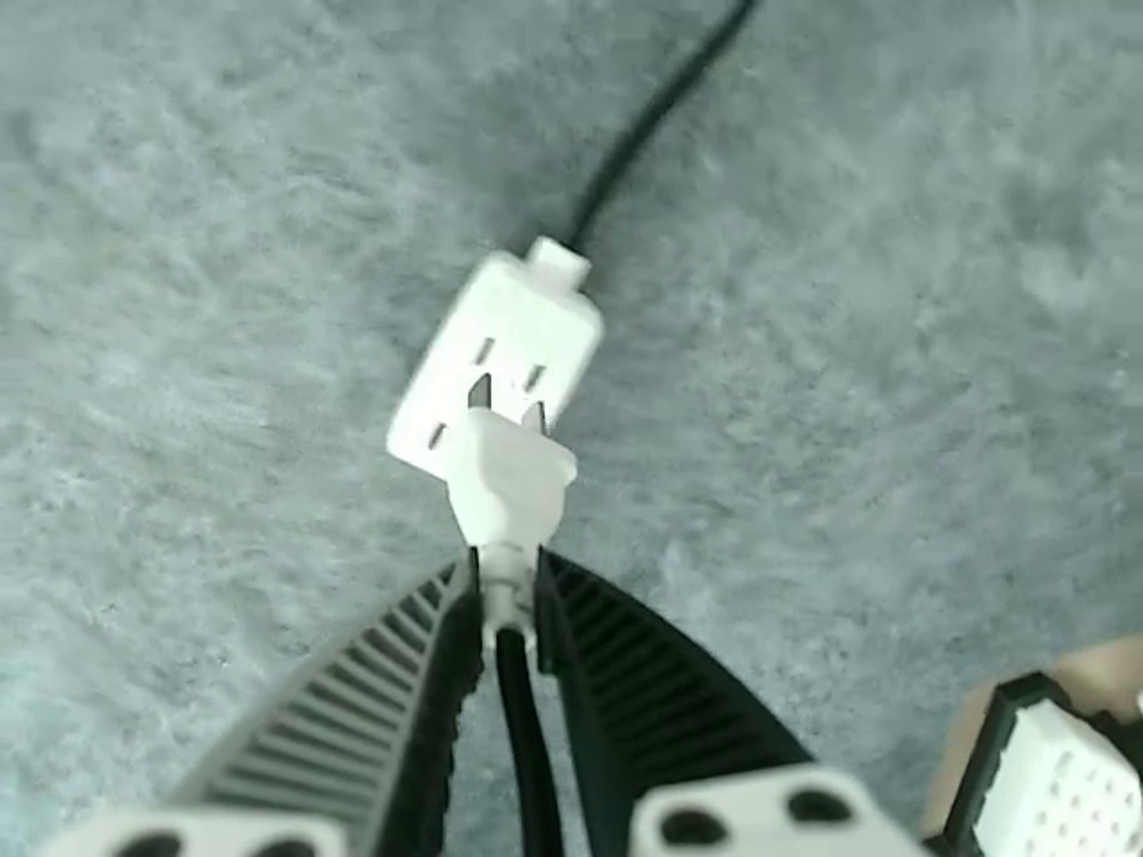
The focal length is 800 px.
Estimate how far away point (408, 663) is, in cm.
9.7
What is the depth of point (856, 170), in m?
0.175
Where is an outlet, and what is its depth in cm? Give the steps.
Location: (522, 325)
Edge pixels: (440, 330), (569, 400)
Apparent size = √((569 - 440)² + (400 - 330)²) = 147 px
Actual size ≈ 3.1 cm
Depth = focal length · actual size / apparent size = 800 · 3.1 / 147 = 16.9 cm
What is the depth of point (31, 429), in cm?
19.1
